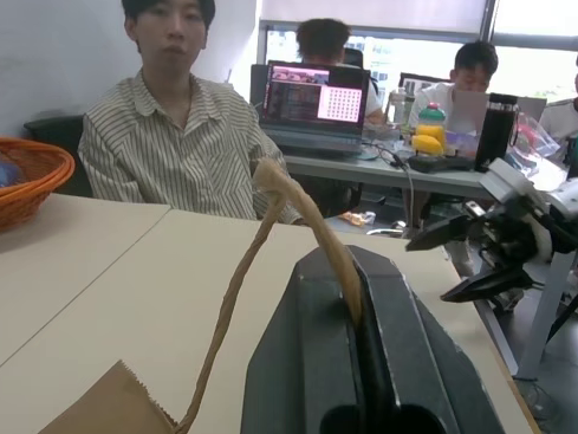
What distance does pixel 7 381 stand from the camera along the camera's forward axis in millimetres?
354

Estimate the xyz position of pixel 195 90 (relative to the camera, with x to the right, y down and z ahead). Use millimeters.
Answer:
(-193, -261, 970)

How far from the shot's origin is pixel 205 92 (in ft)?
3.20

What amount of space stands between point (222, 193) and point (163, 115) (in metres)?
0.20

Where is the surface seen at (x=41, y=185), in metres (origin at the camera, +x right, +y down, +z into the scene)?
(-0.324, -0.042, 0.609)

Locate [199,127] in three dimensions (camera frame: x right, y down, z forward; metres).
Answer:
(-0.184, -0.183, 0.957)

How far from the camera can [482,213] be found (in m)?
0.46

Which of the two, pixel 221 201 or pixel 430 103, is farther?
pixel 430 103

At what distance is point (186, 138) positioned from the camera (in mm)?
944

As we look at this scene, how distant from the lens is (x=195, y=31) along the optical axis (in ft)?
2.95

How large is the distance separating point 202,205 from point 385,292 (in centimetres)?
90.5

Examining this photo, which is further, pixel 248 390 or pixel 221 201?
pixel 221 201

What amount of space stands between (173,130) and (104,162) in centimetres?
14.6

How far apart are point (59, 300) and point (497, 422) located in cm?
48.6

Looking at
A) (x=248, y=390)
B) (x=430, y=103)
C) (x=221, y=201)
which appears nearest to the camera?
(x=248, y=390)

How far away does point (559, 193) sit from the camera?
439 mm

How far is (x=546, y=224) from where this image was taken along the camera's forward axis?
42.0 cm

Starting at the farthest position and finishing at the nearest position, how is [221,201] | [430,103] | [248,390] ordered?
[430,103]
[221,201]
[248,390]

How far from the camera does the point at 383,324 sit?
0.07m

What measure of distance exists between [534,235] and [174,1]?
0.75m

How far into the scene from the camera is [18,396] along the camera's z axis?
13.33 inches

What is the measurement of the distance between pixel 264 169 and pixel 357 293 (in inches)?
1.27
